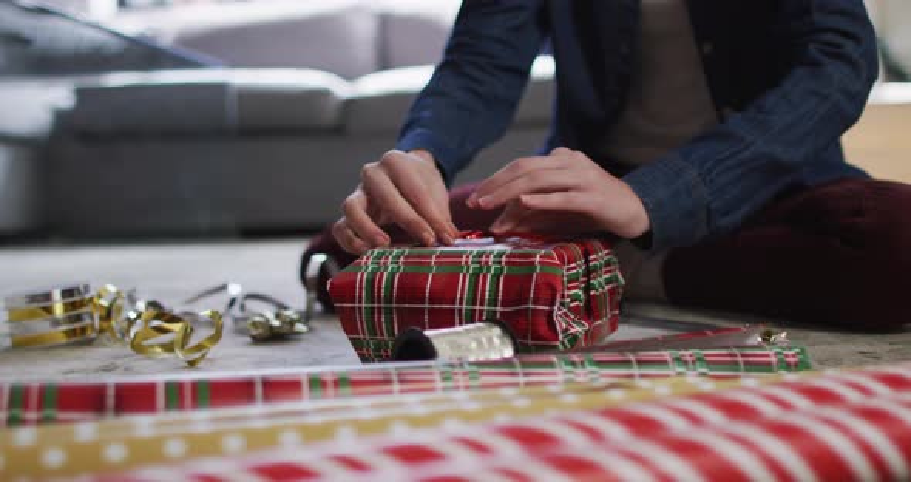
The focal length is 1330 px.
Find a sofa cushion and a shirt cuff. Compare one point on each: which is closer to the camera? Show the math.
Sofa cushion: at (210, 101), depth ≈ 318.1 cm
Shirt cuff: at (672, 201), depth ≈ 121.3 cm
Depths: 121.3 < 318.1
Answer: shirt cuff
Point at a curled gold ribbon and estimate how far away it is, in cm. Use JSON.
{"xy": [155, 326], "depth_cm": 130.6}
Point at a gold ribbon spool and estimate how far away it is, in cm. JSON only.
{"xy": [54, 337], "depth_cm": 140.2}
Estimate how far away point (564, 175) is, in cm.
112.8
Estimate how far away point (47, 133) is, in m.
3.245
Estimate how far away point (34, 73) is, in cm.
322.8
